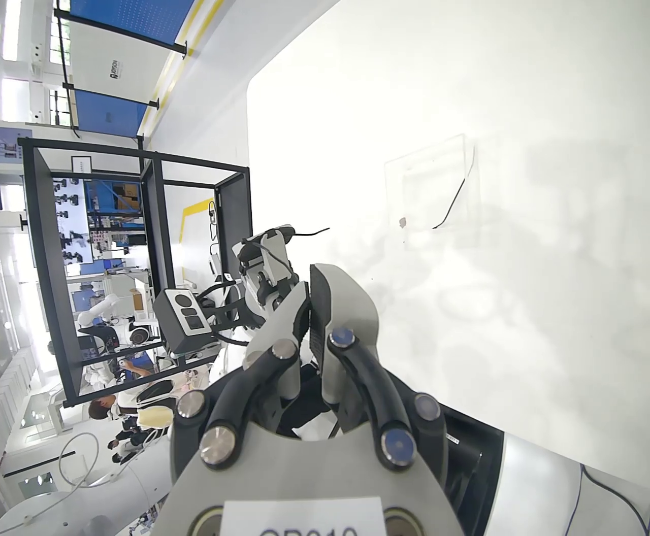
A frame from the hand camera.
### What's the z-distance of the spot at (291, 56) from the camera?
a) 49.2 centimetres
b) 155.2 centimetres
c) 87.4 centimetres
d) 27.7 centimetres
a)

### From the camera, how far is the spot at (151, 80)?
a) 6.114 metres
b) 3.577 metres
b)

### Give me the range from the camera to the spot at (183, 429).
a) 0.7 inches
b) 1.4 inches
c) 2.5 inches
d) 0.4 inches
c)

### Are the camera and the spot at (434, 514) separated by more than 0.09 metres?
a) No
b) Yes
a)

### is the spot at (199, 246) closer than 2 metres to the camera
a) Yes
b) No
b)

